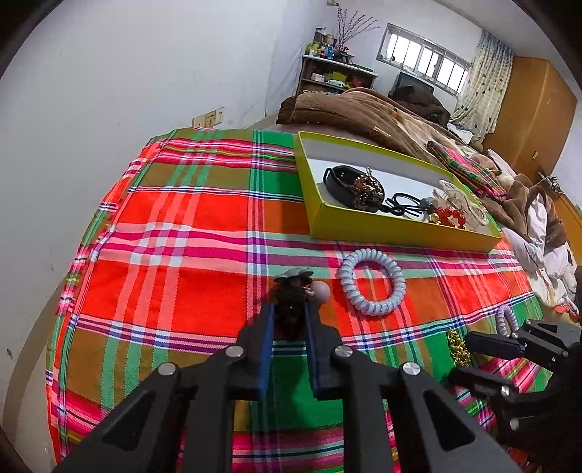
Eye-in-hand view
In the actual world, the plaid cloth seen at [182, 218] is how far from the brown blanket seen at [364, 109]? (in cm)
50.8 centimeters.

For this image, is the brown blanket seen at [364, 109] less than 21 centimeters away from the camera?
No.

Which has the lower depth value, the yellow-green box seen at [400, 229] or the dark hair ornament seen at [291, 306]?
The dark hair ornament.

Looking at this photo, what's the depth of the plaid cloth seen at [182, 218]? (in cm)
16.1 centimeters.

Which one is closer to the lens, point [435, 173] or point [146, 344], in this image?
Point [146, 344].

